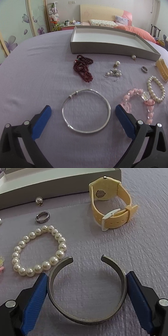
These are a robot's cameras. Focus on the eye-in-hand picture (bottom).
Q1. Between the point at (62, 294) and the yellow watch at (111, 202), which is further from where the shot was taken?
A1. The yellow watch at (111, 202) is the farther one.

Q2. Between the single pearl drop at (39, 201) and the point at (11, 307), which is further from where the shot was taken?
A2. The single pearl drop at (39, 201) is the farther one.

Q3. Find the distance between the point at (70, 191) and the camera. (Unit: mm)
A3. Around 232 mm.

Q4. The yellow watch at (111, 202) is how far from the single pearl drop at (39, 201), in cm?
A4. approx 12.2 cm

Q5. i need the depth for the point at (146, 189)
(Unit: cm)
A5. 21.9 cm, roughly.

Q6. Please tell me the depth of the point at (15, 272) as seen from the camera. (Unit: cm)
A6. 15.1 cm from the camera.

